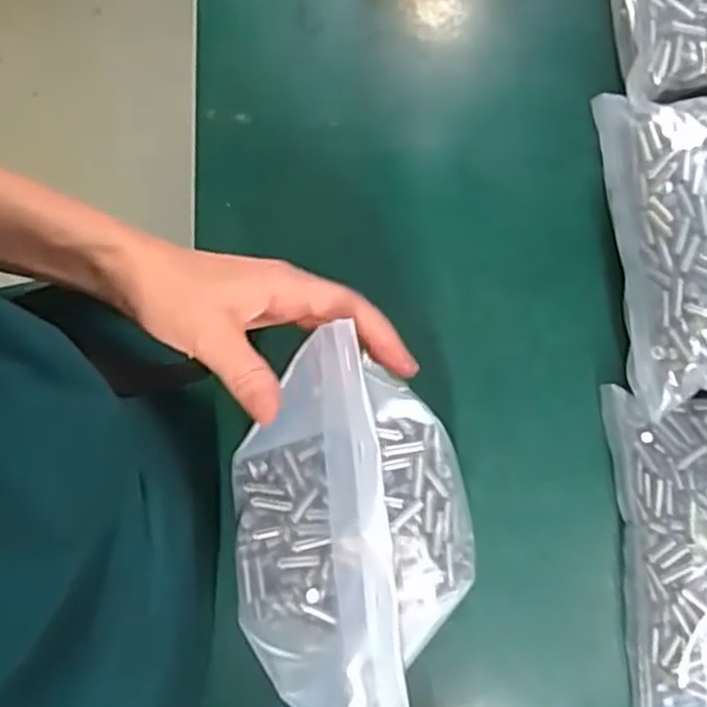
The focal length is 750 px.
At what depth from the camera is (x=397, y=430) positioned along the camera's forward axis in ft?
1.241

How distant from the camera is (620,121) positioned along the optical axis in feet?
1.364

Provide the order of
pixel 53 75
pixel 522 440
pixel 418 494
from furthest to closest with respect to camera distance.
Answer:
pixel 53 75
pixel 522 440
pixel 418 494

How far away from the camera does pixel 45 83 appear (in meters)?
1.524

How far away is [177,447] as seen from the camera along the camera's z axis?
15.83 inches

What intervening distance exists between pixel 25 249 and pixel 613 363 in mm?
326

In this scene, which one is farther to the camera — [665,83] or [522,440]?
[522,440]

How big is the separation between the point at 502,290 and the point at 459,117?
124 millimetres

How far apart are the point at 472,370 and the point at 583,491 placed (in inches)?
3.88

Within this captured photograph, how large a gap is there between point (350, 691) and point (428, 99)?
1.159 ft

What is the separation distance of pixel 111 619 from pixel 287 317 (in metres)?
0.147

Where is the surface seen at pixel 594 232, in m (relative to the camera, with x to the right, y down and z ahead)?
(0.157, -0.078, 0.467)

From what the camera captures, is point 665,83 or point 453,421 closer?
point 665,83

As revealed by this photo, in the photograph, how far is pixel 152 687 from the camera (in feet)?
1.179

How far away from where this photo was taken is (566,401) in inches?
17.98

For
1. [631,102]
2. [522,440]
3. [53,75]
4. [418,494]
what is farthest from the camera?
[53,75]

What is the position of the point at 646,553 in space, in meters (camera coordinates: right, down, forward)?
(0.168, 0.114, 0.427)

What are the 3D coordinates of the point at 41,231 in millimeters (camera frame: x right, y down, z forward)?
(-138, -56, 348)

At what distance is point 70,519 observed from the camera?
10.75 inches

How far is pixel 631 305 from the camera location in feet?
1.367

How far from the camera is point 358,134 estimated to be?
0.494 meters

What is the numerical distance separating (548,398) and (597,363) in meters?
0.037

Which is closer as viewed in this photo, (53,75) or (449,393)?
(449,393)
